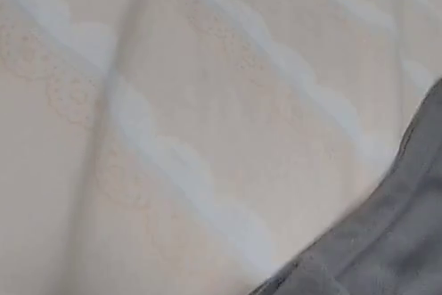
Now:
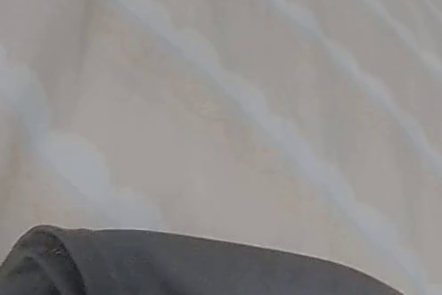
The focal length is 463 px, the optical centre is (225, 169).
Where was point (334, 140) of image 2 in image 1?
out of view
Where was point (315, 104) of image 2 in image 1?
out of view
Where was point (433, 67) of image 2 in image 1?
out of view
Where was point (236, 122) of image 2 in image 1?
out of view
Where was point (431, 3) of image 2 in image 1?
out of view
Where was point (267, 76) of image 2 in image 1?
out of view
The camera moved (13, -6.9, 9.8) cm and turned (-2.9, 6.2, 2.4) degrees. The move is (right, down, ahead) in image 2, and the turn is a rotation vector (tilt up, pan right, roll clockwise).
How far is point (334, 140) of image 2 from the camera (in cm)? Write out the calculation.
Same point in image 1: out of view, so can't triangulate
Estimated depth ≈ 21.6 cm
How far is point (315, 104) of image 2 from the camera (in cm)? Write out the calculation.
Same point in image 1: out of view, so can't triangulate
Estimated depth ≈ 21.9 cm
